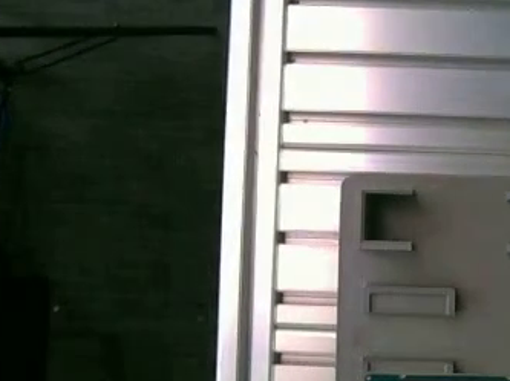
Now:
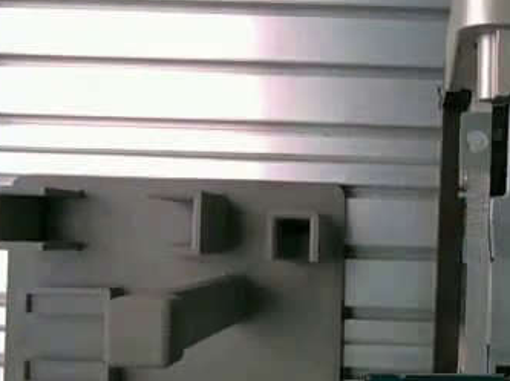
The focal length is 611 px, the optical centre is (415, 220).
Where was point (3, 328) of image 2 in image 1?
[330, 327]
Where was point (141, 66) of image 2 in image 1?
[468, 65]
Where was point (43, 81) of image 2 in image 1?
[369, 80]
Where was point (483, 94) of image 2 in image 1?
out of view
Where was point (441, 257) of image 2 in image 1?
out of view
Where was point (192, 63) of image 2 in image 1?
out of view
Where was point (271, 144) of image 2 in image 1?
out of view
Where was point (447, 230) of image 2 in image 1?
out of view
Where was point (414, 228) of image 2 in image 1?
out of view
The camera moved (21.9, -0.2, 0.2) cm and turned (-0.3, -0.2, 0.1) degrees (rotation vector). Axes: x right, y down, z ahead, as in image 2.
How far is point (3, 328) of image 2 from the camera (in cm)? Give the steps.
Match in image 1: (330, 327)
Lens distortion: too large to triangulate
Depth by eye: about 40.1 cm
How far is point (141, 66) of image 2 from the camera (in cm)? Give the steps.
Match in image 1: (468, 65)
Lens distortion: small
Corrected for the turn = (468, 65) rotated by (0.3, 0.2, -0.1) degrees = (470, 61)
Shift in x = 470 - 141 = 329 px
Pixels from centre = 470 - 415 = 55 px
Depth = (focal length * move right - pixels from centre * move ahead) / shift = (611 * 21.9 - 55 * 0.2) / 329 = (13380.9 - 11) / 329 = 13369.9 / 329 = 40.6 cm
